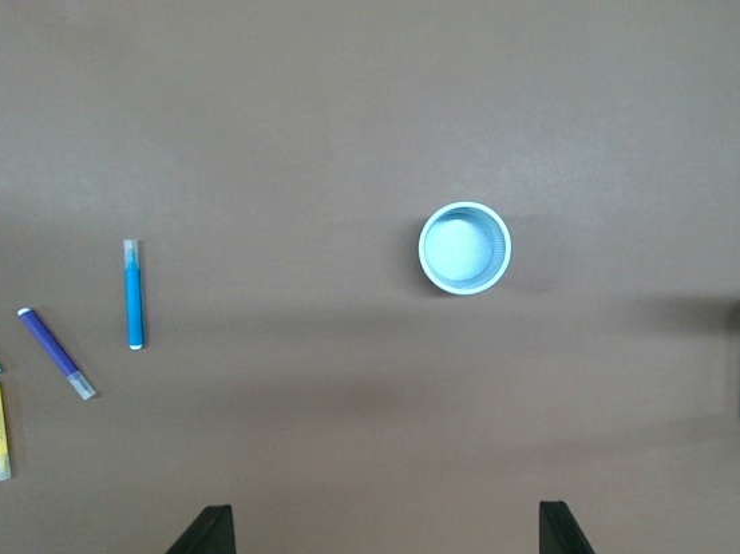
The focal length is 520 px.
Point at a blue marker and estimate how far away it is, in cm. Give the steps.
Pixel: (131, 296)
Opposite edges: (130, 239), (137, 349)
Size in the image = √((137 − 130)² + (349 − 239)²) = 110 px
Actual size ≈ 13.1 cm
Distance from the camera = focal length × actual size ÷ size in the image = 520 × 13.1 ÷ 110 = 61.9 cm
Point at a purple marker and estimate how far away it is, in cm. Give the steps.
Pixel: (56, 353)
Opposite edges: (23, 308), (91, 397)
Size in the image = √((91 − 23)² + (397 − 308)²) = 112 px
Actual size ≈ 13.3 cm
Distance from the camera = focal length × actual size ÷ size in the image = 520 × 13.3 ÷ 112 = 61.8 cm
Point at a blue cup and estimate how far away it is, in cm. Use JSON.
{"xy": [466, 246], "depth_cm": 58.4}
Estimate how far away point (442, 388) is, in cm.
62.7
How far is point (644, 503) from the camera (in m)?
0.639
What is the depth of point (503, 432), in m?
0.632
